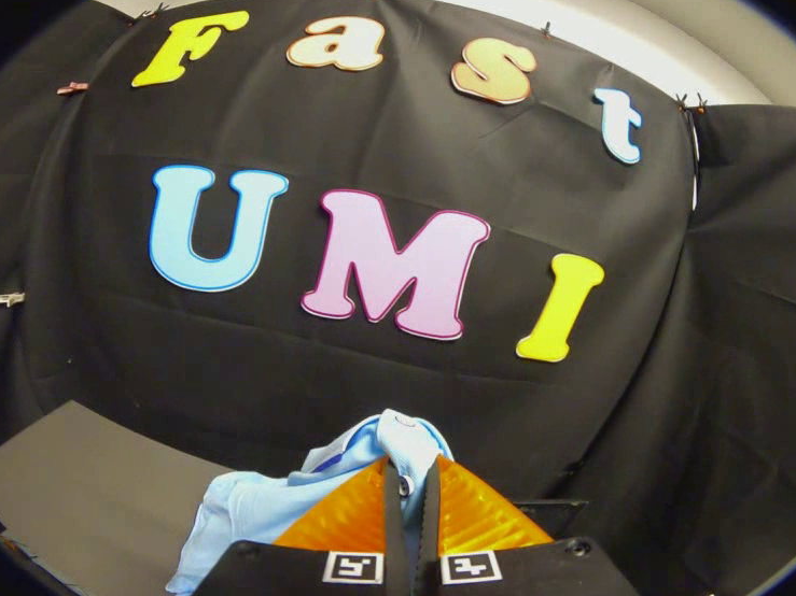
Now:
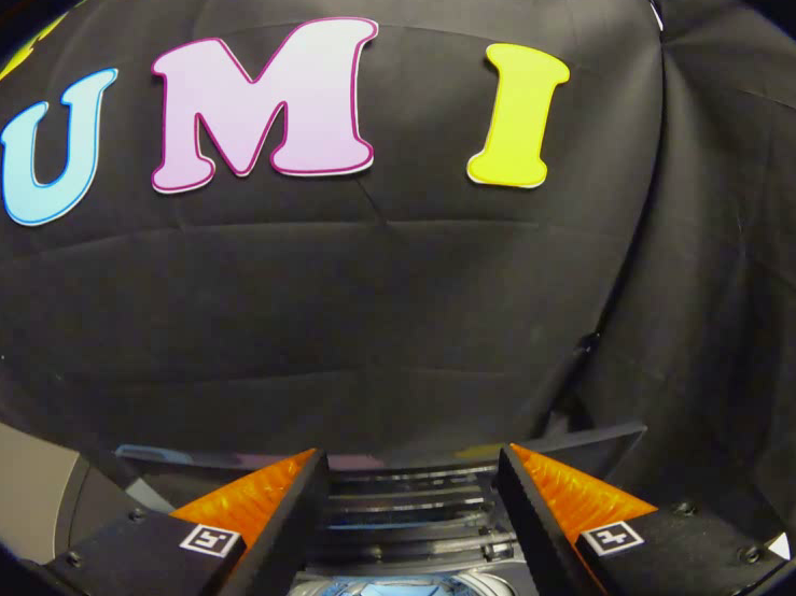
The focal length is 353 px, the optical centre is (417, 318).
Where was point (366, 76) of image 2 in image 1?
[472, 271]
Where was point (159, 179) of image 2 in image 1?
[309, 301]
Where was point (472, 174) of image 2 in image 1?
[518, 351]
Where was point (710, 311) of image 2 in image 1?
[665, 451]
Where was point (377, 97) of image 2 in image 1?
[475, 285]
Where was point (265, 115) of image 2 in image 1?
[400, 283]
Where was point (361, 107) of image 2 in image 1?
[463, 295]
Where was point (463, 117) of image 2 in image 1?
[524, 309]
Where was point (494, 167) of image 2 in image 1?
[534, 347]
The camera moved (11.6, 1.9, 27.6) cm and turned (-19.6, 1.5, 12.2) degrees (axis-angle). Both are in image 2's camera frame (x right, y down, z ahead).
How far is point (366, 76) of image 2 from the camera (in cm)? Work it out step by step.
Same point in image 1: (472, 271)
Lens distortion: too large to triangulate
Depth by eye ≈ 38.2 cm
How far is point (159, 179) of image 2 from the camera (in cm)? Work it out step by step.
Same point in image 1: (309, 301)
Lens distortion: too large to triangulate
Depth by eye ≈ 40.0 cm
